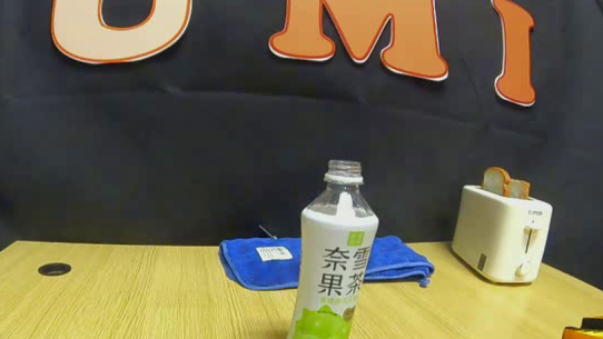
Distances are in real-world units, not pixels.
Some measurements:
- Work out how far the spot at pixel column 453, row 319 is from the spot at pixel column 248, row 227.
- 45.0 centimetres
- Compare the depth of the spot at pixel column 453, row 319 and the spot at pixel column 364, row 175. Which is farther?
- the spot at pixel column 364, row 175
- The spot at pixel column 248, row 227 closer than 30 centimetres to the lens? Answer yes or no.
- no
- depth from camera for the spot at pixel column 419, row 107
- 84.1 centimetres
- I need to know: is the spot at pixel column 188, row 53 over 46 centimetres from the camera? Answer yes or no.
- yes
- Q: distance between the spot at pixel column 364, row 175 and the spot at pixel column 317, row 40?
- 34.2 centimetres
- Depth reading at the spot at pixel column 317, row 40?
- 72.3 centimetres
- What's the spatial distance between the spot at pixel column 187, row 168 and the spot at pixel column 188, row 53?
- 25.9 centimetres
